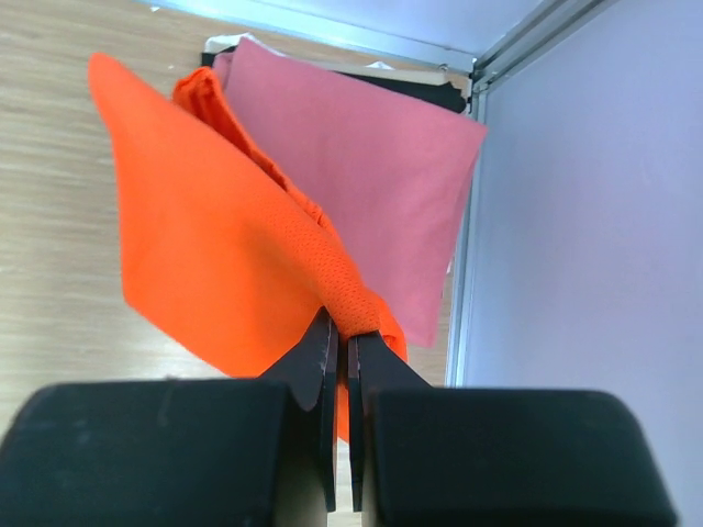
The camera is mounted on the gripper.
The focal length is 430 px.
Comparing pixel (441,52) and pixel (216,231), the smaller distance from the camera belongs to pixel (216,231).
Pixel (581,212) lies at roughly 36.5 cm from the camera.
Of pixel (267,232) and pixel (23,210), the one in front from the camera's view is pixel (267,232).
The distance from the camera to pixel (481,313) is 49.4 cm.
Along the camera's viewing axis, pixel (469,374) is 49.1 cm out.
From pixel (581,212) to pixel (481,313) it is 17.0 cm.
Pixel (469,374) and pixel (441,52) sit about 37.5 cm from each other.
